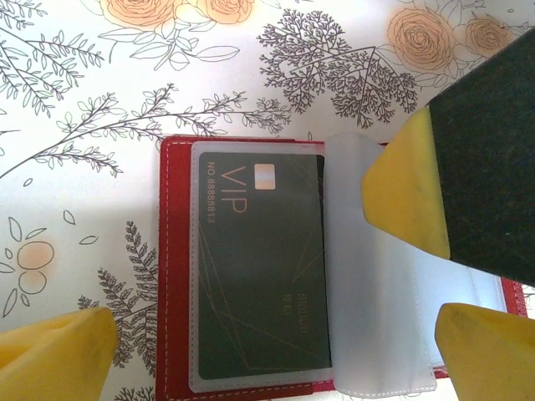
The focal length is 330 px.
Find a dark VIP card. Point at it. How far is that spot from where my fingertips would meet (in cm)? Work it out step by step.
Where the fingertips would meet: at (276, 320), depth ≈ 9.4 cm
Dark VIP card: at (262, 323), depth ≈ 12.6 cm
Forward = object depth - fingertip depth = 12.6 - 9.4 = 3.2 cm
Right of the fingertips ≈ -0.5 cm
Down from the fingertips ≈ 1.3 cm
Distance = √(forward² + right² + down²) = √(3.2² + (-0.5)² + 1.3²) = 3.5 cm
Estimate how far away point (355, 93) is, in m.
0.16
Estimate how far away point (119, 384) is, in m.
0.12
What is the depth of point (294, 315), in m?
0.13
